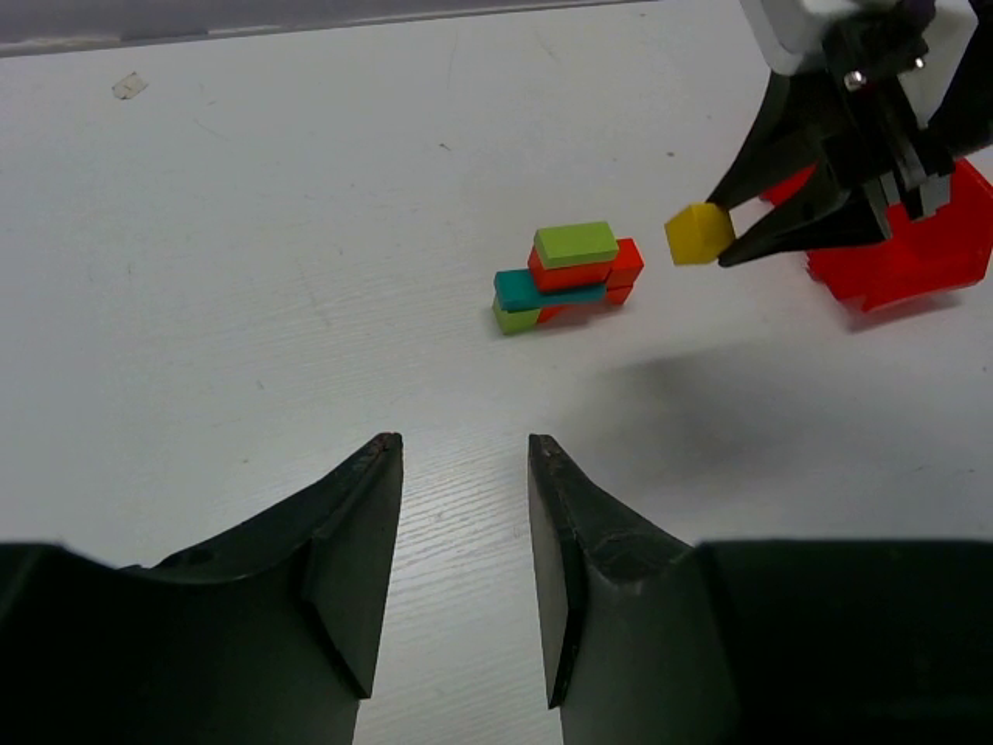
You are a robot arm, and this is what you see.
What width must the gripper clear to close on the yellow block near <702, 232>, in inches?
1.3 inches.

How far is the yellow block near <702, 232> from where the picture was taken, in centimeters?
32.0 centimeters.

